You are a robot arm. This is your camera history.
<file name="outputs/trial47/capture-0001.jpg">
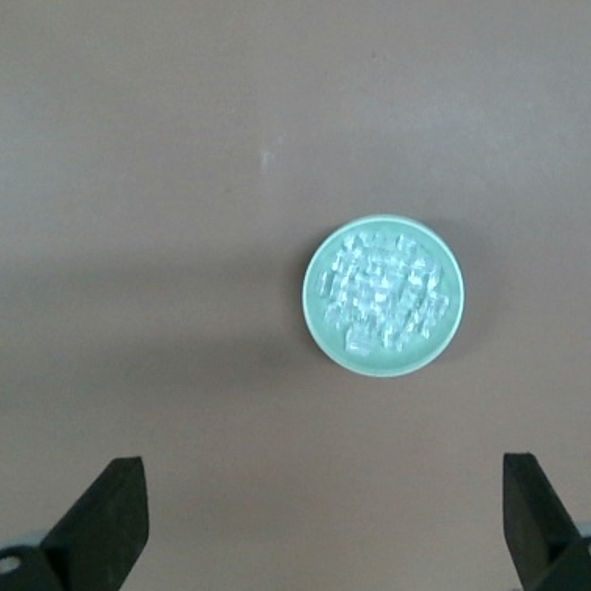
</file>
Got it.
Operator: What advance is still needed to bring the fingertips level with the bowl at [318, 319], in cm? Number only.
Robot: 35.8
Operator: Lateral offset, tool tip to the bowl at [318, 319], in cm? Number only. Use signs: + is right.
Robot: -2.6
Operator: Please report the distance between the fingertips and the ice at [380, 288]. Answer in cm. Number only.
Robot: 37.3
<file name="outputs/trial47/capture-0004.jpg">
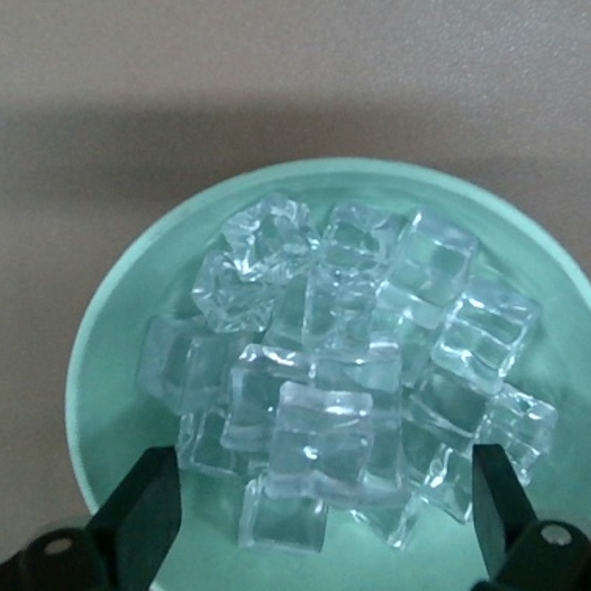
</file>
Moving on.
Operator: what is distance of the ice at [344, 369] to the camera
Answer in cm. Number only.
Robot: 17.5
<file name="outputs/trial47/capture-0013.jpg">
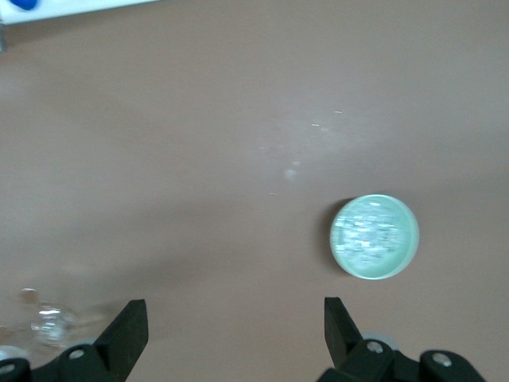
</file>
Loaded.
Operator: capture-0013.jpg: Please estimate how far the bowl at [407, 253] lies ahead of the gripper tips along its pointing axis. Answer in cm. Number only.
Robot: 32.0
